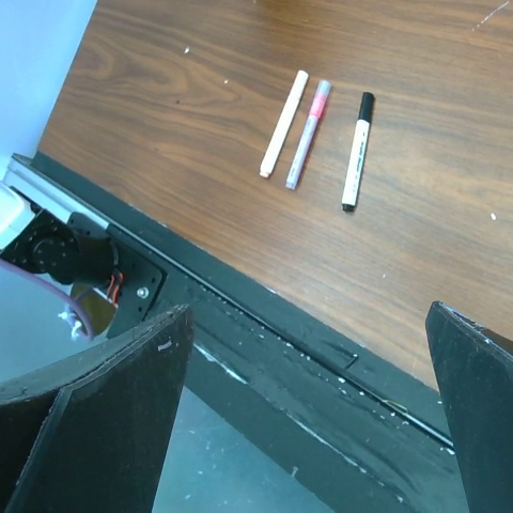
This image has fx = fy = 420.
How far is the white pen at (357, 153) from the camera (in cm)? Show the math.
Real size: about 12.4 cm
Opposite edges: (347, 211), (368, 92)
Size in pixels = sqrt((368 - 347)^2 + (211 - 92)^2) = 121 px
Distance = focal length * real size / size in pixels = 420 * 12.4 / 121 = 43.0 cm
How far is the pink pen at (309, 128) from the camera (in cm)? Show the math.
Real size: about 12.1 cm
Opposite edges: (289, 188), (326, 80)
Size in pixels = sqrt((326 - 289)^2 + (188 - 80)^2) = 114 px
Distance = focal length * real size / size in pixels = 420 * 12.1 / 114 = 44.6 cm
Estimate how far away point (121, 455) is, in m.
0.094
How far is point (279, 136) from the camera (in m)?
0.464
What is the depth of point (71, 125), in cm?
63.2
